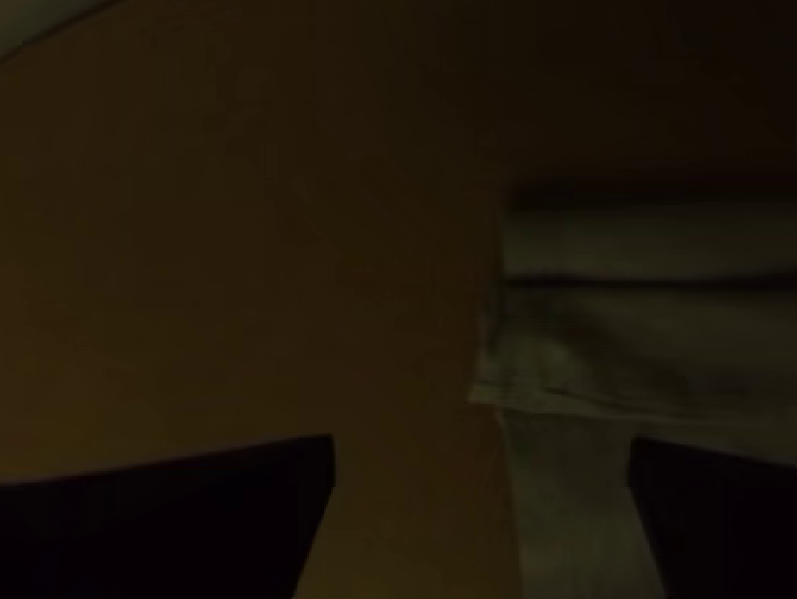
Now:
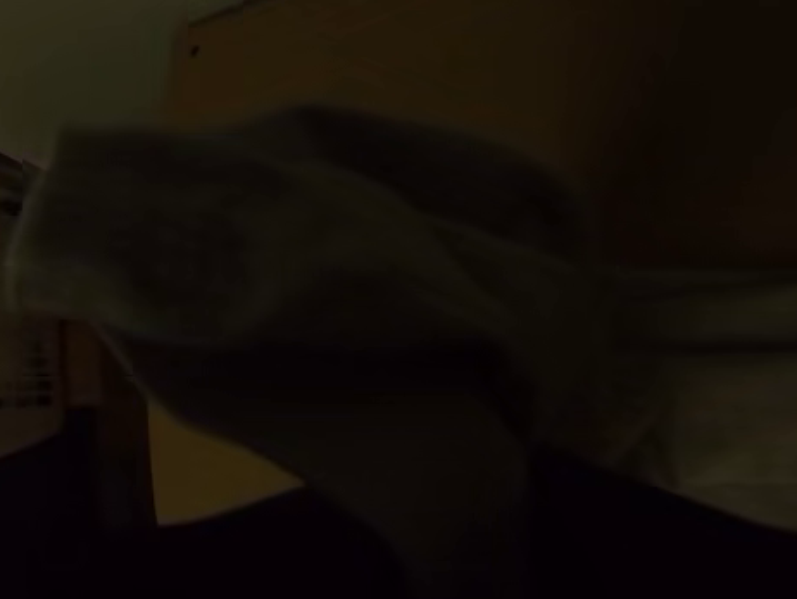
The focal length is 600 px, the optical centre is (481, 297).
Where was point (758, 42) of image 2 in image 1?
[623, 33]
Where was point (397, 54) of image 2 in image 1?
[172, 94]
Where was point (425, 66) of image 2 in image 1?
[202, 107]
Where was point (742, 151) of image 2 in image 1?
[607, 180]
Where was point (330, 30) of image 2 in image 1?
[103, 71]
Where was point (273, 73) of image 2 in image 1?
[47, 131]
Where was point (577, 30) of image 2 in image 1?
[384, 39]
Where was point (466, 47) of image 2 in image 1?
[250, 77]
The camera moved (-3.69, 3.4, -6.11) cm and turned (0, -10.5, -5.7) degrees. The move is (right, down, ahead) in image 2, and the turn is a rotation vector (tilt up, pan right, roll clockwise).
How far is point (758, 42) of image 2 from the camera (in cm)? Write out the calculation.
Match in image 1: (623, 33)
Lens distortion: too large to triangulate
Depth ≈ 26.3 cm
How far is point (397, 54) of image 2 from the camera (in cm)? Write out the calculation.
Match in image 1: (172, 94)
Lens distortion: too large to triangulate
Depth ≈ 31.1 cm
